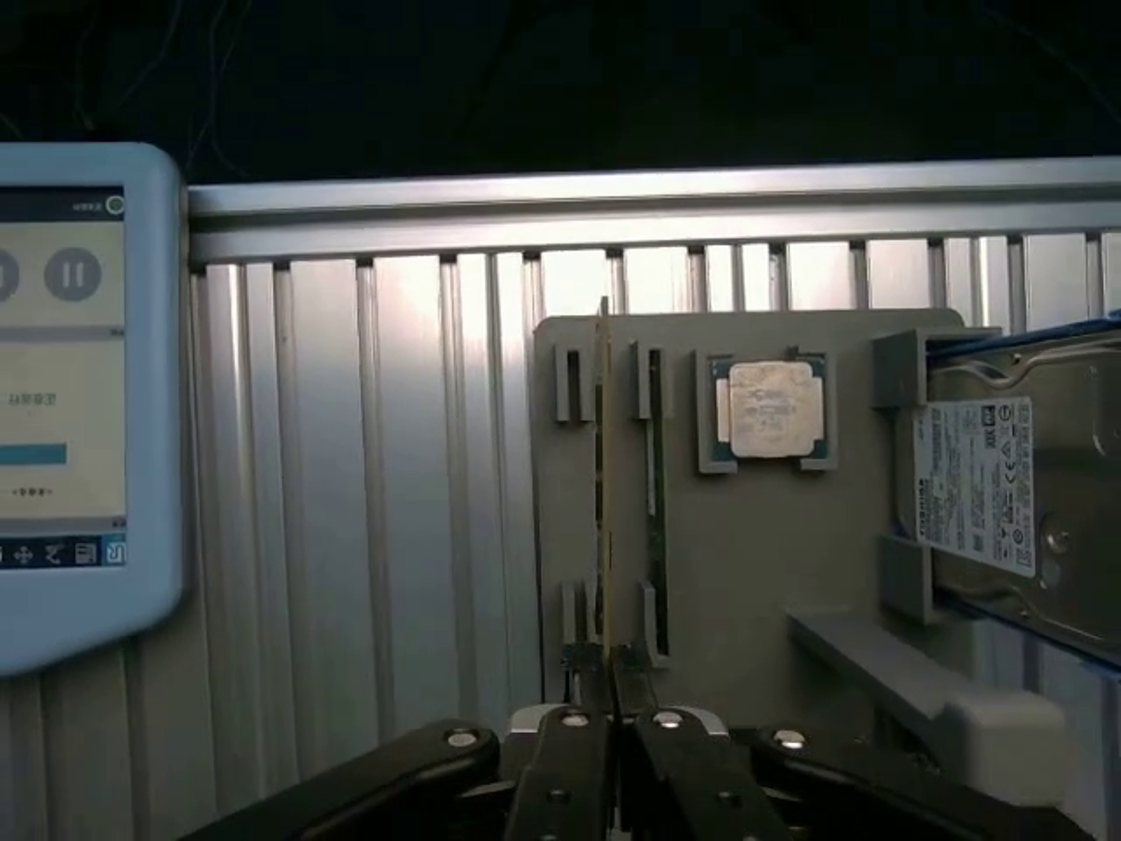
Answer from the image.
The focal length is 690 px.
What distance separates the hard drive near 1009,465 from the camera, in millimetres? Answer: It's about 243 millimetres away.
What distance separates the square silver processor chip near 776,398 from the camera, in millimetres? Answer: It's about 313 millimetres away.
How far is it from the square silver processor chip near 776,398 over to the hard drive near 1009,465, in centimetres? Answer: That's roughly 9.7 centimetres.
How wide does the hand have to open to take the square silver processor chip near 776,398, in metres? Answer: That'd be about 0.044 metres.
